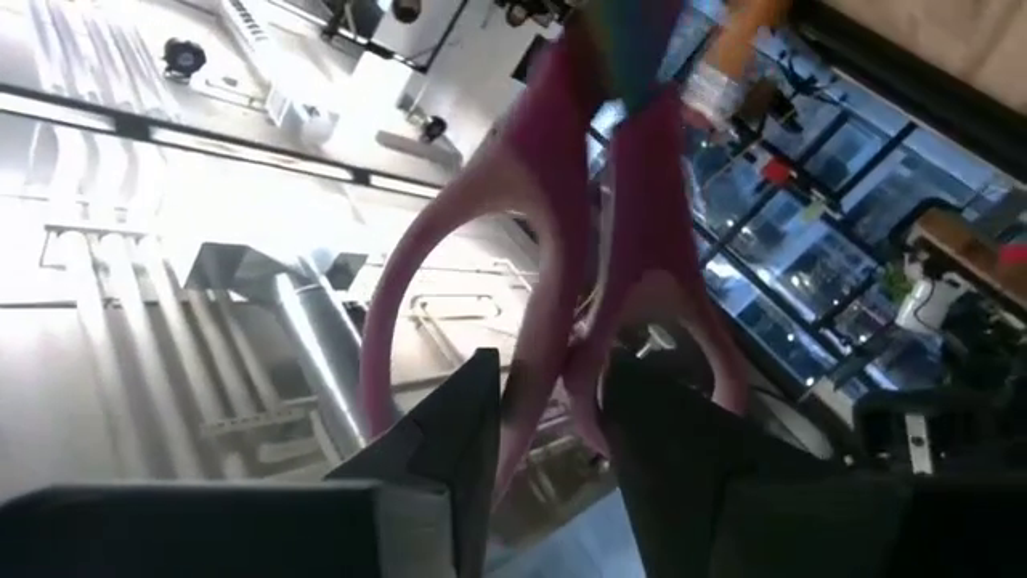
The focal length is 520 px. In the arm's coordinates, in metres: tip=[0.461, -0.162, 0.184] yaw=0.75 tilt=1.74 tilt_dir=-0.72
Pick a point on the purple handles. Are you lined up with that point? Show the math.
Purple handles: at (572, 378)
Where the gripper would land if lowered vertically: (568, 371)
Error right in the picture ≈ 0.001 m
Error up in the picture ≈ 0.001 m
Picture right, in the arm's axes = (cos(yaw), sin(yaw)) = (cos(0.75), sin(0.75)) = (0.732, 0.682)
Picture up, in the arm's axes = (-sin(yaw), cos(yaw)) = (-0.682, 0.732)
Move = error right × picture right + error up × picture up = 0.001 × (0.732, 0.682) + 0.001 × (-0.682, 0.732) = (0.000, 0.001) m
Goal = tip + move = (0.461, -0.162) + (0.000, 0.001) = (0.461, -0.161) m
Length of the move = √(0.000² + 0.001²) = 0.001 m
Lined up (within 0.02 m)? 0.001 < 0.02, so yes
